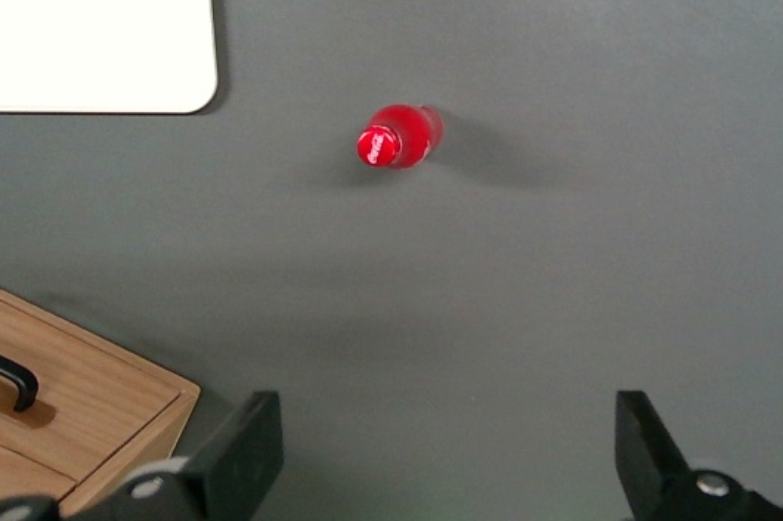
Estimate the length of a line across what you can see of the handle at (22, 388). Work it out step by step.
Actual span ≈ 4.3 cm
Opposite edges: (11, 360), (30, 405)
Span in the image = √((30 − 11)² + (405 − 360)²) = 49 px
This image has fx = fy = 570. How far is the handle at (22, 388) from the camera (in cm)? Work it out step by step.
Depth = focal length × actual span ÷ span in the image = 570 × 4.3 ÷ 49 = 50.0 cm
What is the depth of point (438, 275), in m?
0.598
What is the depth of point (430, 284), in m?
0.599
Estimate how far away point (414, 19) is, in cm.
54.8
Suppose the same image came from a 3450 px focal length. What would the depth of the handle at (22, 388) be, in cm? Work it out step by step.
Depth = focal length × actual span ÷ span in the image = 3450 × 4.3 ÷ 49 = 302.8 cm
